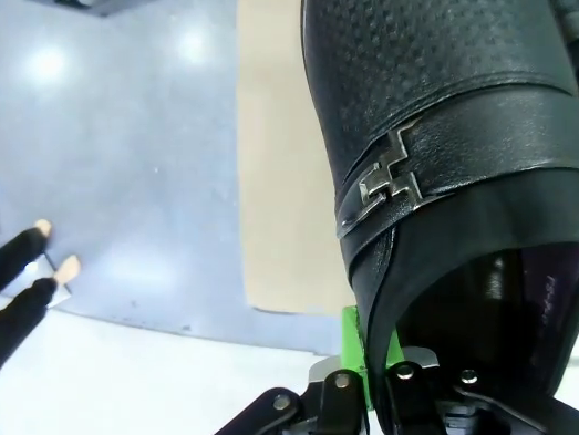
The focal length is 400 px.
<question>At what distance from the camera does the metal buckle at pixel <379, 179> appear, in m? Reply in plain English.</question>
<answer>The depth of the metal buckle at pixel <379, 179> is 0.103 m.</answer>
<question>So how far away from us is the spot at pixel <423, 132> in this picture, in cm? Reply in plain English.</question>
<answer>Looking through the camera, the spot at pixel <423, 132> is about 9.6 cm away.</answer>
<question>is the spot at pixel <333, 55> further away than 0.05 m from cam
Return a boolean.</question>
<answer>True</answer>
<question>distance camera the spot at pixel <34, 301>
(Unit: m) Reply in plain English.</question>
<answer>Looking through the camera, the spot at pixel <34, 301> is about 1.414 m away.</answer>
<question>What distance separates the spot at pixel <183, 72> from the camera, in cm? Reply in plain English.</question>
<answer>From where the picture was taken, the spot at pixel <183, 72> is about 121.4 cm away.</answer>
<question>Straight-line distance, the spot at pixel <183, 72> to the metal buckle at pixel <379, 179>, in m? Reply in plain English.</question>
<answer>A string stretched from the spot at pixel <183, 72> to the metal buckle at pixel <379, 179> would measure 1.257 m.</answer>
